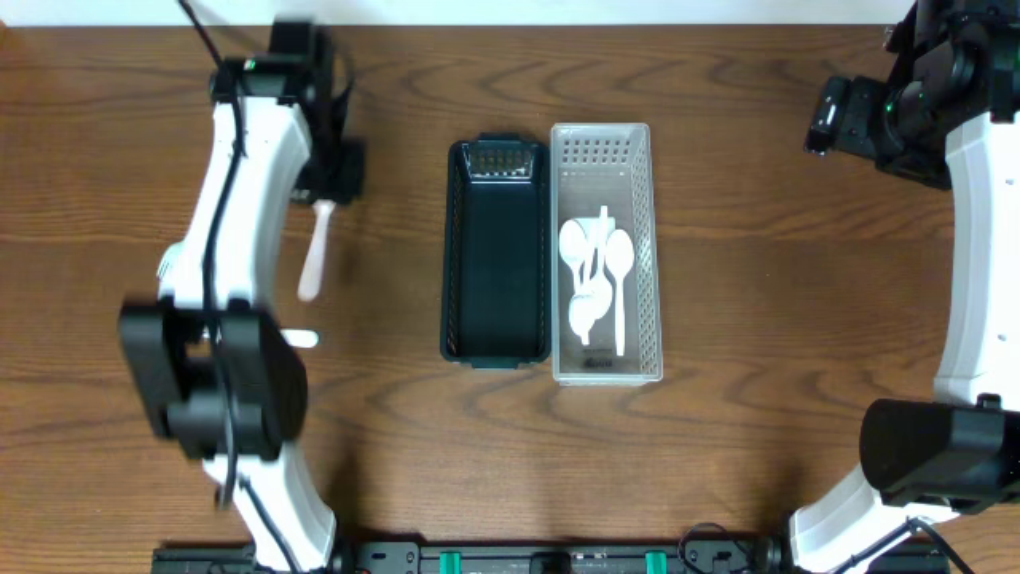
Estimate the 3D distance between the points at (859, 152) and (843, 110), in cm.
3.8
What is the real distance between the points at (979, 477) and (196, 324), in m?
0.52
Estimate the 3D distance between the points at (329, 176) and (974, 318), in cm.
55.4
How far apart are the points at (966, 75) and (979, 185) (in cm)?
7.1
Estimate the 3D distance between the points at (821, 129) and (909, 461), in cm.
31.8
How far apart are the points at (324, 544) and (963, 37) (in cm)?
64.3
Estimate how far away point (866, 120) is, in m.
0.62
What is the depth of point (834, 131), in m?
0.63
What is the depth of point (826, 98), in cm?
64.6
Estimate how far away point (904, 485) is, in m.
0.47
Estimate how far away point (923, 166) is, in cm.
61.8
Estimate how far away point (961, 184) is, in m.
0.47
